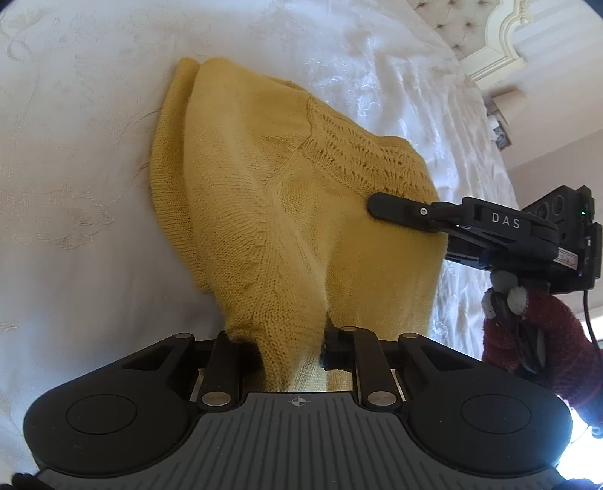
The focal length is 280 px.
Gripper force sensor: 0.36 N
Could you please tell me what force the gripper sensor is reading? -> The gripper force sensor is reading 0.36 N.
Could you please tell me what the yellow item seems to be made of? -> It seems to be made of a soft knitted fabric.
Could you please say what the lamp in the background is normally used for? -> Lighting a room.
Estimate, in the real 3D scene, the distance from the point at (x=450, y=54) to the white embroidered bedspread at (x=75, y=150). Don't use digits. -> One hundred forty-one centimetres
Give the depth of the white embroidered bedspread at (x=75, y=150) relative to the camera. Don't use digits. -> Ten centimetres
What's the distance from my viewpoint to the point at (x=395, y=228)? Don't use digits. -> Twenty centimetres
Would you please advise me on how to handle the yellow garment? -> Grip it gently and avoid pulling hard, so that it doesn't stretch or snag.
